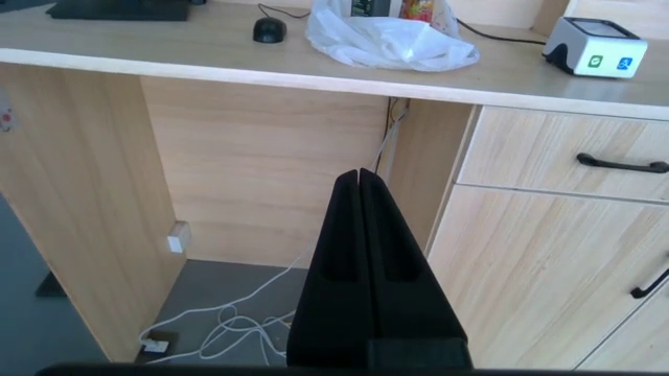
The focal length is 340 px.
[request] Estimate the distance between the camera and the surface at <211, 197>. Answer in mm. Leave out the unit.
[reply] 1076
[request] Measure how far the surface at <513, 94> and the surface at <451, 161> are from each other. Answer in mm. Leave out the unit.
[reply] 134
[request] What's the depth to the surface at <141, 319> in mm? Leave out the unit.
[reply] 997
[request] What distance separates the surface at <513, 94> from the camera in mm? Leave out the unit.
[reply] 426
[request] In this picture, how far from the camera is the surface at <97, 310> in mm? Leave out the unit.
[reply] 806
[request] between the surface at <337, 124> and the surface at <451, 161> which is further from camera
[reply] surface at <337, 124>
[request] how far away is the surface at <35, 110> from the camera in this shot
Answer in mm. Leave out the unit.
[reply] 593
